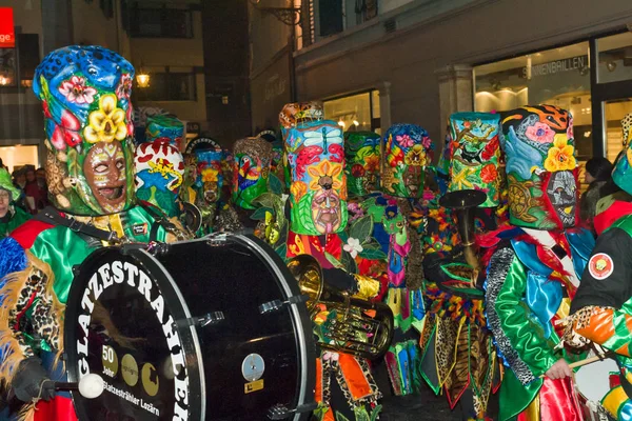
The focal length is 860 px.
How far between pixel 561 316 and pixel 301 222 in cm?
191

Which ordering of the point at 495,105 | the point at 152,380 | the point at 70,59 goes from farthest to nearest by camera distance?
1. the point at 495,105
2. the point at 70,59
3. the point at 152,380

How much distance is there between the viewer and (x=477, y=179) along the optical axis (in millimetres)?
6777

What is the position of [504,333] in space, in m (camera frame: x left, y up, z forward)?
(-0.90, -0.59, 4.14)

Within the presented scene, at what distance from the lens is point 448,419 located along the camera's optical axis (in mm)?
6535

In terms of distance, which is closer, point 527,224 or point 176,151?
point 527,224

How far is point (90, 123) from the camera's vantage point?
379 cm

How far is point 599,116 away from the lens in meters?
9.85

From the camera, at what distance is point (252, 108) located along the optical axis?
36.5m

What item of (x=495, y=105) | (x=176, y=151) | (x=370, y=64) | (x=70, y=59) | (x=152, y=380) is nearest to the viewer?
(x=152, y=380)

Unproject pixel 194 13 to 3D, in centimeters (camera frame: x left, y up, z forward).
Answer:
(551, 895, 3906)

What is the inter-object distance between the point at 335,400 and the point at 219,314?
2276 mm

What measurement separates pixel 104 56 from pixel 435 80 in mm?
10314

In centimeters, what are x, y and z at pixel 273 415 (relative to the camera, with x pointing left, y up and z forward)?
(16, -77, 324)

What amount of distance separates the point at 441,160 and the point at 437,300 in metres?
2.41

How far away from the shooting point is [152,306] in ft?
10.1

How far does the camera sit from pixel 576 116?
1038 centimetres

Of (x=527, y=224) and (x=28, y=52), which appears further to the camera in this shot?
(x=28, y=52)

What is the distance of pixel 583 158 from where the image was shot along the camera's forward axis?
10.3 meters

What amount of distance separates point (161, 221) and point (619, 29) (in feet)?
22.6

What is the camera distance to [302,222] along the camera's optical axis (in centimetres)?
551

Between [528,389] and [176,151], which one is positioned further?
[176,151]

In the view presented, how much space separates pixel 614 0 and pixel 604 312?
689cm
